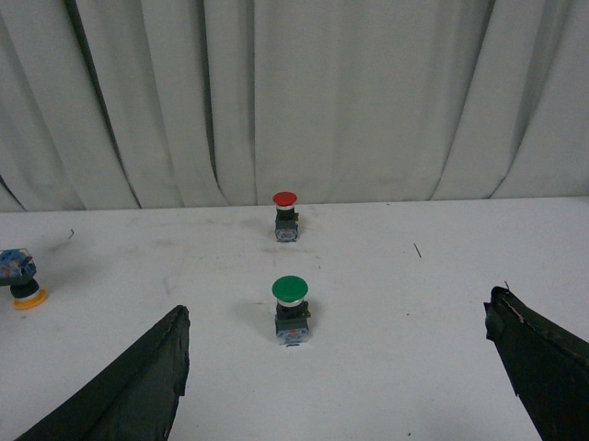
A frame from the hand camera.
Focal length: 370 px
1. Is the green button located at (289,288) wider than 0.05m across? Reply YES or NO.
NO
2. What is the camera-frame offset (left/right, up/down, forward/back) of the green button located at (289,288) relative to the red-capped button located at (285,197)?
0.009m to the right, 0.111m down and 0.183m back
